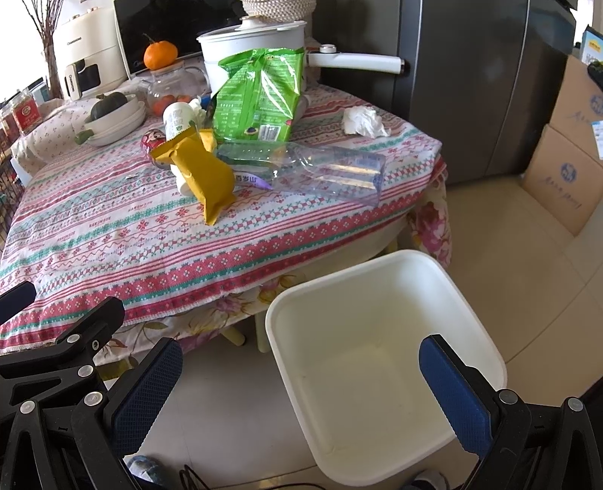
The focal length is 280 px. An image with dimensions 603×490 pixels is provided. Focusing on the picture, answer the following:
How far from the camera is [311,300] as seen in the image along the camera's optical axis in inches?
12.61

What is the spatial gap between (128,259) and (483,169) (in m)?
1.003

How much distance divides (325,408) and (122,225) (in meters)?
0.388

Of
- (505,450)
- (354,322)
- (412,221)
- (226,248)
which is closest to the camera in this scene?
(505,450)

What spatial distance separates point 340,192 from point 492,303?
20.12 inches

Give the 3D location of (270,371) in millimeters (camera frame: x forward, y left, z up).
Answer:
(505, 66, -226)

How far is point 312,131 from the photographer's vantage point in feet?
1.453

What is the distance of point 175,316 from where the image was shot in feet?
0.921

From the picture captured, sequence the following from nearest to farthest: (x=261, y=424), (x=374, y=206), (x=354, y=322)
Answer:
(x=374, y=206) < (x=354, y=322) < (x=261, y=424)

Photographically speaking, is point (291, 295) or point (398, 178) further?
point (398, 178)

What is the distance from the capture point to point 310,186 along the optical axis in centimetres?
32.3

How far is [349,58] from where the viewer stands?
1.555ft

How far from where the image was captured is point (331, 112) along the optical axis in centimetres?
49.3

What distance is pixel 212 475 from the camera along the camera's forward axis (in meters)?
0.375

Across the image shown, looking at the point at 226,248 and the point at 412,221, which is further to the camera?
the point at 412,221

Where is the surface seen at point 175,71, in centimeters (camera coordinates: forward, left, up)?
(50.3, 30.0, 42.5)

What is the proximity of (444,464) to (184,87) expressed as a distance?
3.200ft

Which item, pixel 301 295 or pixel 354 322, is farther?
pixel 354 322

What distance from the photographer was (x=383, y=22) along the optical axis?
464mm

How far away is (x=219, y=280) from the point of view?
0.286 meters

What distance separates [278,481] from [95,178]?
0.652 meters

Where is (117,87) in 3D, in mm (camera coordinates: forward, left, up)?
(571, 541, 484)

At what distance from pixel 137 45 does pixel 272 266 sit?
66.7 centimetres
